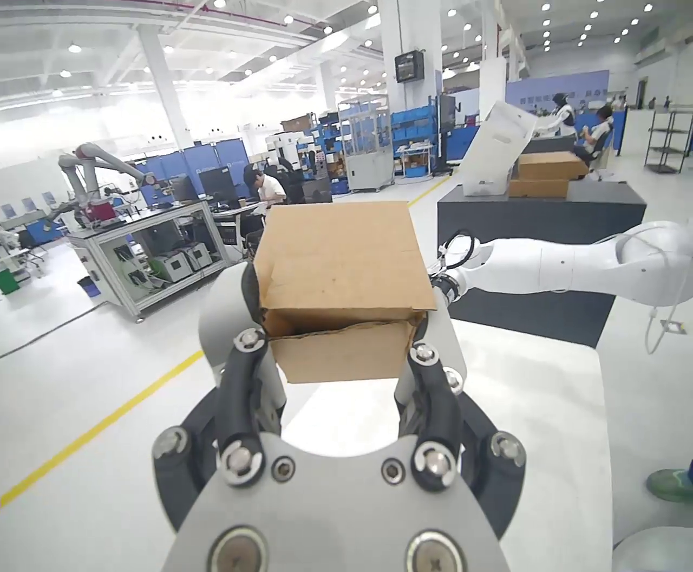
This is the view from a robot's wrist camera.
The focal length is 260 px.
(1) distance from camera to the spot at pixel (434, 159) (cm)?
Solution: Around 659.5 cm.
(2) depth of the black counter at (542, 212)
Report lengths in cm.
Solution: Around 99.4 cm.
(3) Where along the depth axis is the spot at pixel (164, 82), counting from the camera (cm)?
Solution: Around 538.4 cm.
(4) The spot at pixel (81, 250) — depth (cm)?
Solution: Around 234.7 cm.
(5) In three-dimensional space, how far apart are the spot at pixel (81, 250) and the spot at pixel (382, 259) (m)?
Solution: Around 3.362 m.
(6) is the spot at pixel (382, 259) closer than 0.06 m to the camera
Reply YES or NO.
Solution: NO.
